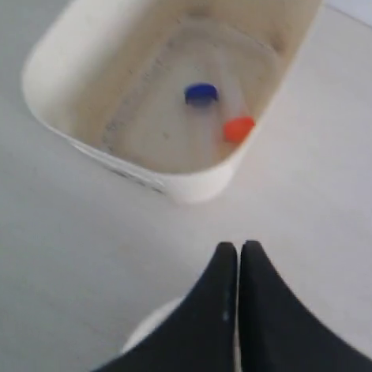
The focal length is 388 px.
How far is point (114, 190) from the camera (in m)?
0.399
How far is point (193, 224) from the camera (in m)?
0.392
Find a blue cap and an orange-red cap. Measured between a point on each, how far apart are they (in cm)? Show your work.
Blue cap: at (201, 92), depth ~ 43.2 cm
Orange-red cap: at (237, 127), depth ~ 40.5 cm
Offset in the image plane ~ 5.7 cm
Depth offset = 43.2 - 40.5 = 2.7 cm
Straight-line distance = sqrt(offset in the image plane**2 + depth offset**2) = sqrt(5.7**2 + 2.7**2) = 6.3 cm
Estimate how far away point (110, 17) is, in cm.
35.2
